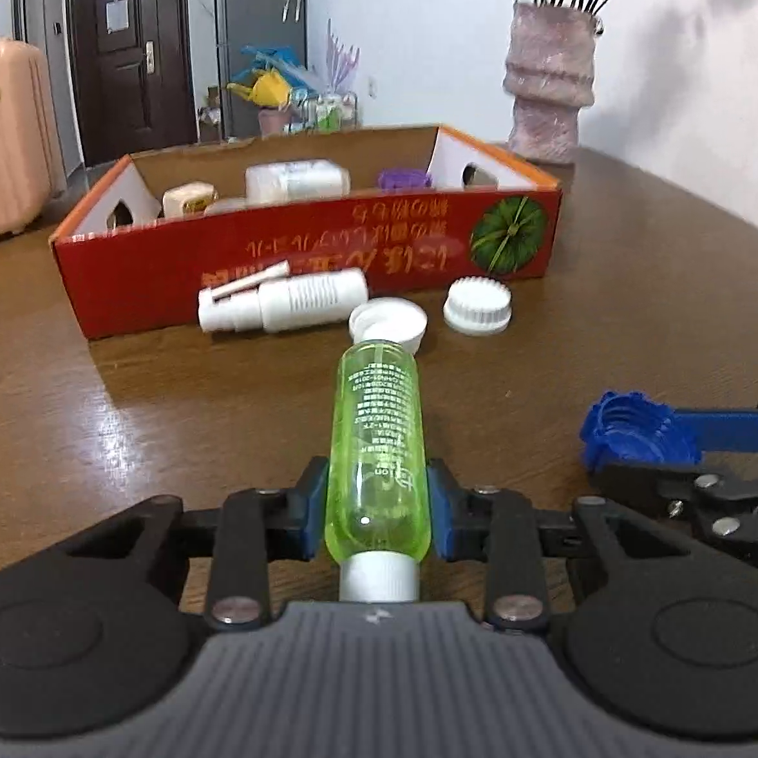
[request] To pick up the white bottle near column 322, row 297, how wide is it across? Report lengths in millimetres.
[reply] 28 millimetres
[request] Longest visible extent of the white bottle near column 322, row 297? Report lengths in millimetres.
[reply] 96 millimetres
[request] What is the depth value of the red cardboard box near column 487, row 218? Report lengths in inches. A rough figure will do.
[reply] 11 inches
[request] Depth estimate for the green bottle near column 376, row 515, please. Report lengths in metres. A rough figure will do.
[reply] 0.13 metres
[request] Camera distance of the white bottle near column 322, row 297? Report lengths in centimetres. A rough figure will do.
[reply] 26 centimetres
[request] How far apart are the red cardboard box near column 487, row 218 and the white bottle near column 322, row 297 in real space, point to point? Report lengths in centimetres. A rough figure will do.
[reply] 12 centimetres
